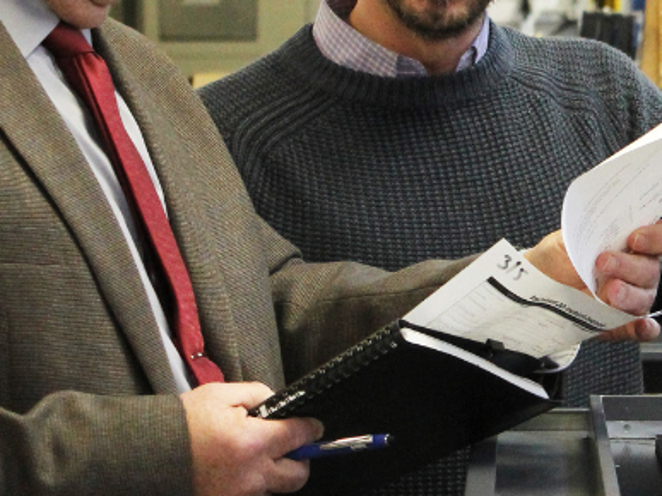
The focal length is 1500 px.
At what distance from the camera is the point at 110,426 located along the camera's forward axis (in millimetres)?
1043

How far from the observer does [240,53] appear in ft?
26.0

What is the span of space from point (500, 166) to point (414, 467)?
1.47ft

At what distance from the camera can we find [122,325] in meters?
1.12

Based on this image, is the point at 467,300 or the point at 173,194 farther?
the point at 173,194

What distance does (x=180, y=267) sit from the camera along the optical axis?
121cm

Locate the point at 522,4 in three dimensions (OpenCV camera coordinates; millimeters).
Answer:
(713, -911, 5536)

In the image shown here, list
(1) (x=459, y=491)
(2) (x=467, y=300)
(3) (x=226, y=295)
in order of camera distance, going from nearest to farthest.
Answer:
1. (2) (x=467, y=300)
2. (3) (x=226, y=295)
3. (1) (x=459, y=491)

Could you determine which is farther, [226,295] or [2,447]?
[226,295]

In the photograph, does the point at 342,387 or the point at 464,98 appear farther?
the point at 464,98

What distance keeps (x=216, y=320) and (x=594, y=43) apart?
0.72 m

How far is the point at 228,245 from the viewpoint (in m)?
1.29

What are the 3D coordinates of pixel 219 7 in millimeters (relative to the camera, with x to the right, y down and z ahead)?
(-584, -1271, 7992)

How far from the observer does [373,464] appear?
1217 mm

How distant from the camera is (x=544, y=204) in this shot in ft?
5.25

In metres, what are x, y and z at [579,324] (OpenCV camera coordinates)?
(0.18, 0.06, 1.10)

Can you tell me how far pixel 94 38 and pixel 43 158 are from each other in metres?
0.24

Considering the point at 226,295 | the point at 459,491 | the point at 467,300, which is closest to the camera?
the point at 467,300

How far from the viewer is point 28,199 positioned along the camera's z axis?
1088 mm

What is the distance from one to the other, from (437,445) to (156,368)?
0.23m

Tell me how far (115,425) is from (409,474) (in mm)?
431

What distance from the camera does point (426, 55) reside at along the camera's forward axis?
62.7 inches

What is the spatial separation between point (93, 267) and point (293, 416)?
181 millimetres
